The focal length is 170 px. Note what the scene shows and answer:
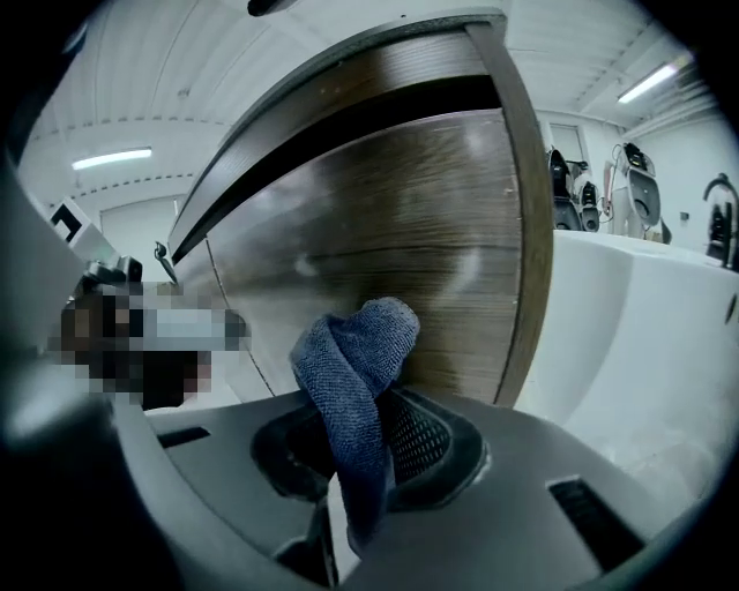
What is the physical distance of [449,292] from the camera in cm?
10.3

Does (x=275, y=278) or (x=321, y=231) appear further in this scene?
(x=275, y=278)

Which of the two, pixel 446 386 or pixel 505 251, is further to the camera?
pixel 446 386

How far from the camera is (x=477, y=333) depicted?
10.4 cm

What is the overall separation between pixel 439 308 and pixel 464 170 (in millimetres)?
83

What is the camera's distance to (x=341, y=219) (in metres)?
0.114

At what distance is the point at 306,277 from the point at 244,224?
10.4 cm

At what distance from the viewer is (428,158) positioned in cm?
8.0

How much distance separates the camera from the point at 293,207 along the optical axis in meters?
0.125

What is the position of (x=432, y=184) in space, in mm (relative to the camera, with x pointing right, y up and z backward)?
(33, 61, -84)

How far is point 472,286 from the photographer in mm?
96

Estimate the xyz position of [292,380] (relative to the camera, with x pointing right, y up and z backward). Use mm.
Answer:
(-118, -128, -233)

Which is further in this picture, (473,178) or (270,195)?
(270,195)

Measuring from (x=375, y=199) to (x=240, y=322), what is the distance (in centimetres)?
27.3

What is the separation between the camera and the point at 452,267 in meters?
0.097

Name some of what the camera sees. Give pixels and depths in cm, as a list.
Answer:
- brown wood-grain cabinet doors (393, 230): 10.3 cm

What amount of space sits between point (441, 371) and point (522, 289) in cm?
8.5

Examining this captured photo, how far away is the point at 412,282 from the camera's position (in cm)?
11.0
